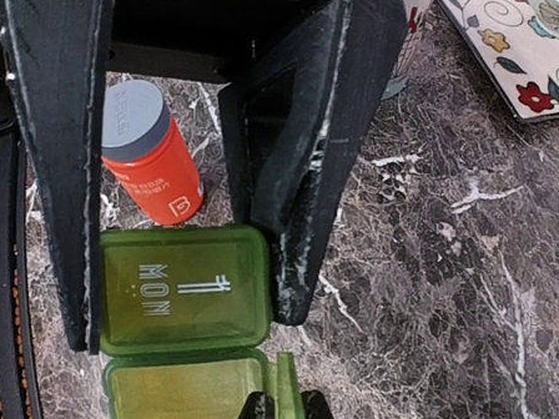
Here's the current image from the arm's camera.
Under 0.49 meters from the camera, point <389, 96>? Yes
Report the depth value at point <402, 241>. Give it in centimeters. 30.2 centimeters
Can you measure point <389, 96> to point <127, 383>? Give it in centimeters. 32.9 centimeters
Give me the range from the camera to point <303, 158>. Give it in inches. 3.5 inches
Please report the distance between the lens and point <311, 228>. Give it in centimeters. 9.0 centimeters
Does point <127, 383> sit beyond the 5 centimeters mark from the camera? Yes
